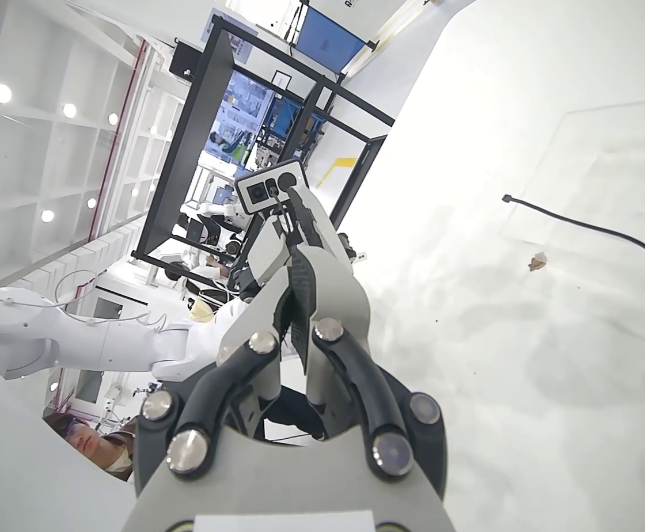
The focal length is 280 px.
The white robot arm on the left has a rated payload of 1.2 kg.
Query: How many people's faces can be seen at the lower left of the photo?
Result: One
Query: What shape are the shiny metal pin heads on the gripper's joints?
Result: Round
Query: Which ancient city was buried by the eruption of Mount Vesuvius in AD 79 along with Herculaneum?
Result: Pompeii
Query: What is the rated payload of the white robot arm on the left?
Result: 1.2 kg
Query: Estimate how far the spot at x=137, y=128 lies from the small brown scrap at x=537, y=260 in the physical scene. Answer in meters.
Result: I get 4.81 meters.
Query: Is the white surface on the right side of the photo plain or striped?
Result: Plain
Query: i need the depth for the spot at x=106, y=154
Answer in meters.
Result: Approximately 3.70 meters.
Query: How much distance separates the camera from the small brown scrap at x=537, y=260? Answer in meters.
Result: Maybe 0.21 meters.
